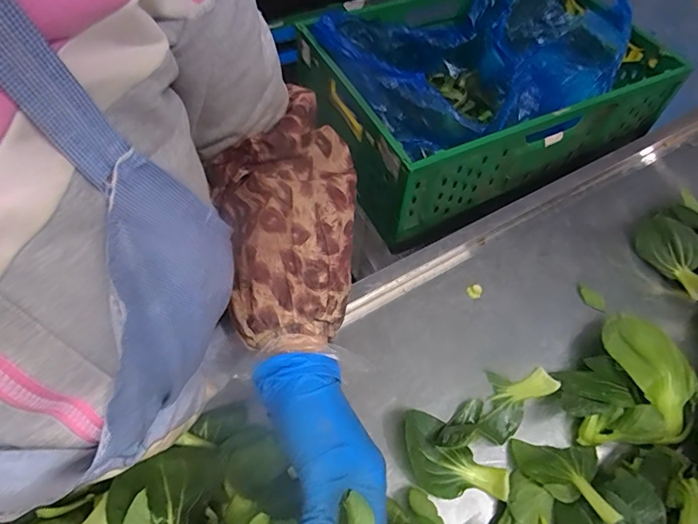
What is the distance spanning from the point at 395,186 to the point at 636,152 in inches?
12.82

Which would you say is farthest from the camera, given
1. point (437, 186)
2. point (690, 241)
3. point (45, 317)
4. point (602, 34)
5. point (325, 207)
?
point (602, 34)

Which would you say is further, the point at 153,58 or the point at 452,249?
the point at 452,249

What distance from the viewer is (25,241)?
0.558ft

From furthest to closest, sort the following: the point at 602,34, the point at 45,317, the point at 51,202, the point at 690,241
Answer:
the point at 602,34 → the point at 690,241 → the point at 45,317 → the point at 51,202

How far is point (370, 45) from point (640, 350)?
68.3 centimetres

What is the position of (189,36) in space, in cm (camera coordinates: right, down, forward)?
(-7.5, -10.6, 21.3)

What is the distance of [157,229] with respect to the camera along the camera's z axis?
21.4cm

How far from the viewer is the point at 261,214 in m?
0.327

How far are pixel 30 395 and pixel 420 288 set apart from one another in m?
0.367

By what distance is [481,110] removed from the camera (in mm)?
871

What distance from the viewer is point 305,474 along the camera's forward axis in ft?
0.853

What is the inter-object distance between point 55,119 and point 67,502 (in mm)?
313

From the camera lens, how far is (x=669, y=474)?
385 millimetres

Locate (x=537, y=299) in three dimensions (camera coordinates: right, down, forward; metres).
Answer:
(0.208, 0.041, 0.500)

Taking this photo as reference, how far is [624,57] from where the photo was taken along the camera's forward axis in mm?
837

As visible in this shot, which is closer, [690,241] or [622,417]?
[622,417]

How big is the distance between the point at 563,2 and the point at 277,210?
86.4 centimetres

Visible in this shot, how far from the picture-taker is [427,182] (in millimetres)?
670

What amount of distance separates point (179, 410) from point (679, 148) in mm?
695

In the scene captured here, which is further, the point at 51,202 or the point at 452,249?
the point at 452,249

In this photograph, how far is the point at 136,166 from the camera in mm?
189

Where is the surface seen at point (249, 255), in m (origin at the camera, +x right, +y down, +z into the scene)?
(-0.069, -0.005, 0.321)
